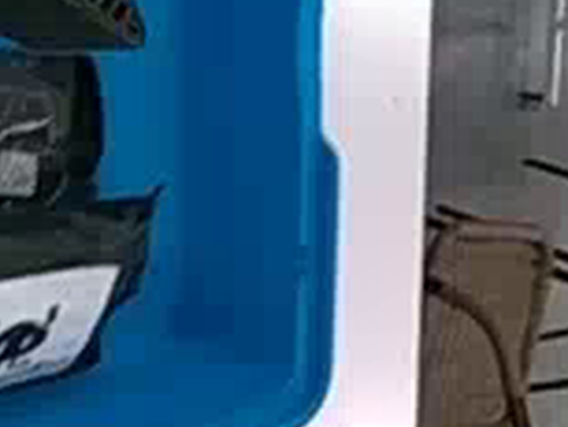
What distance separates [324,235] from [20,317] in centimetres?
12.7

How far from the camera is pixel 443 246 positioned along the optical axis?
1153 mm

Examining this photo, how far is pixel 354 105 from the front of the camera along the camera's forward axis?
473mm

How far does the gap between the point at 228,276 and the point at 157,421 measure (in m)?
0.081

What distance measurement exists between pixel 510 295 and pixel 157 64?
44.25 inches

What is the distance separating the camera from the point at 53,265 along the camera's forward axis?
0.884 ft

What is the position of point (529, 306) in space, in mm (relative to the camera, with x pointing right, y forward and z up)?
(447, 1417, -169)

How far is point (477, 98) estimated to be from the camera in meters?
2.012

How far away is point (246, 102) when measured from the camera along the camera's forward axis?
0.353 m

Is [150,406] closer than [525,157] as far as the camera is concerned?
Yes

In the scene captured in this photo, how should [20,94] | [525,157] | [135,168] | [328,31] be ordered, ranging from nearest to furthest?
[20,94], [135,168], [328,31], [525,157]

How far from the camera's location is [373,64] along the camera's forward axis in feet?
1.585

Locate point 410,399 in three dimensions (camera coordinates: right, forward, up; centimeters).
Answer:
(8.6, 54.0, -12.7)

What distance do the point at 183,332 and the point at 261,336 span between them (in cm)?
4.1

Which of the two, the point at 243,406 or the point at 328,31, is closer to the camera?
the point at 243,406

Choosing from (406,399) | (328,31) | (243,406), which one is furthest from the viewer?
(406,399)

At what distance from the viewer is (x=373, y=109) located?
48.7 centimetres

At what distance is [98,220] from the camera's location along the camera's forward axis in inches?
11.06

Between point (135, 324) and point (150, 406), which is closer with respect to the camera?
point (150, 406)

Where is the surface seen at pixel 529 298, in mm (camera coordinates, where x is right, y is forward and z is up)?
(445, 1412, -154)

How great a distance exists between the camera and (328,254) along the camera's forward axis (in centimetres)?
34.5

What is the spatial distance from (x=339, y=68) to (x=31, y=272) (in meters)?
0.246

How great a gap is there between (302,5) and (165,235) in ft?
0.391
